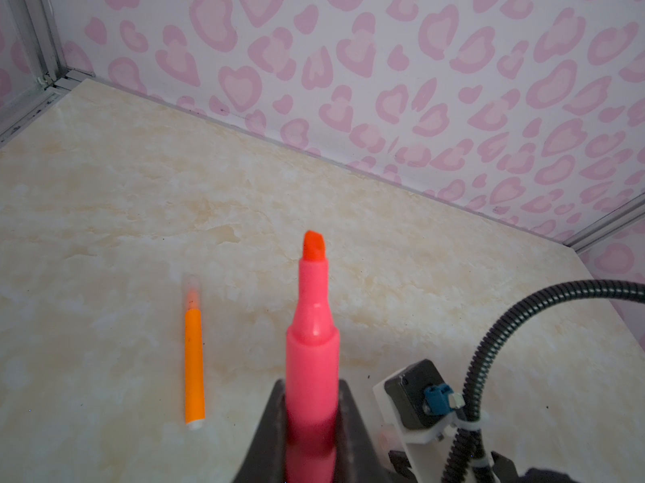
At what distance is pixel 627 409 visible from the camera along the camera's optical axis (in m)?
0.459

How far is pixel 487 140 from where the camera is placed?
21.72 inches

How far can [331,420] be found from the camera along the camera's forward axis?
2.81 inches

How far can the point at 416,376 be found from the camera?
0.188 metres

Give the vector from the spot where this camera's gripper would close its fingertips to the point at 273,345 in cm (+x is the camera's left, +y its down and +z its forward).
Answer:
(4.9, 5.5, 19.9)

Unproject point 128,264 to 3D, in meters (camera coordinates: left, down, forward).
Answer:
(0.209, 0.023, 0.281)

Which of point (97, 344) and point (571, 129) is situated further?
point (571, 129)

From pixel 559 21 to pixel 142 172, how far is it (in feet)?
2.082

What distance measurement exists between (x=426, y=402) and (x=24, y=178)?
44.8 centimetres

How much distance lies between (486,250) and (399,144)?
27.1 centimetres

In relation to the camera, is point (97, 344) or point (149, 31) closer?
point (97, 344)

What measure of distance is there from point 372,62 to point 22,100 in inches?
21.15

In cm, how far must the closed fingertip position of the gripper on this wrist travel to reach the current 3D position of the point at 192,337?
20.4

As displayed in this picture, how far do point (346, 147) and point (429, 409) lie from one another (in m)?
0.470

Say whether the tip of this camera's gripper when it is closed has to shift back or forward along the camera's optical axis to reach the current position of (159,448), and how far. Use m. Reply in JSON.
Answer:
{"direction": "forward", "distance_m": 0.117}

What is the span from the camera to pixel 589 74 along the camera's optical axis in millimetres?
471

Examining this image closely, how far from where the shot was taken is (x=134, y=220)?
31.0 centimetres

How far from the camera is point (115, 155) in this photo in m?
0.351

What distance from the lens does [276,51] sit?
0.430 meters

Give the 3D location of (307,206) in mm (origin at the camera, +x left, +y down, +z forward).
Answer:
(26, -53, 440)

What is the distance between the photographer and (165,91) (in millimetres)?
466

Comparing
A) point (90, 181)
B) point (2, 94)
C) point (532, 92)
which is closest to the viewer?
point (90, 181)

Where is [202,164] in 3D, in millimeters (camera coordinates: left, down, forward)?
(183, -109, 402)

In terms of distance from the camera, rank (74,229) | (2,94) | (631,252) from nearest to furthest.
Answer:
1. (74,229)
2. (2,94)
3. (631,252)

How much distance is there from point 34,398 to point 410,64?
1.931 feet

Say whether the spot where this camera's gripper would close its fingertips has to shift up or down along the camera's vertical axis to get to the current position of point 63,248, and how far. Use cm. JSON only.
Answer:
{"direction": "up", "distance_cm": 4.4}

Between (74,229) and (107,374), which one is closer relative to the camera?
(107,374)
